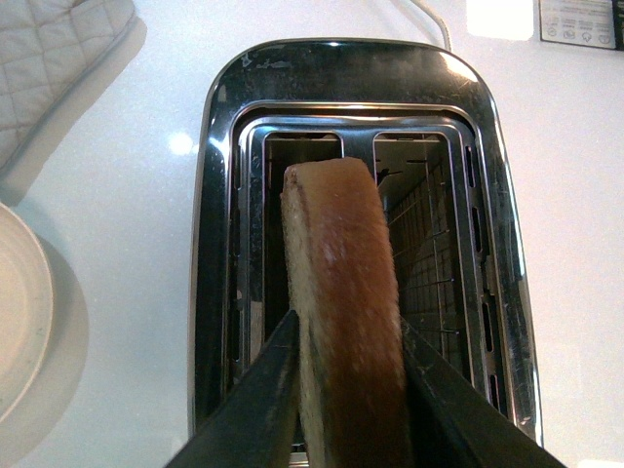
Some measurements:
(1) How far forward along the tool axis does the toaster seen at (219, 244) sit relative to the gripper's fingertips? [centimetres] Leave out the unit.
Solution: 7.3
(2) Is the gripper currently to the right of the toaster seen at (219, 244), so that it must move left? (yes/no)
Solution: Yes.
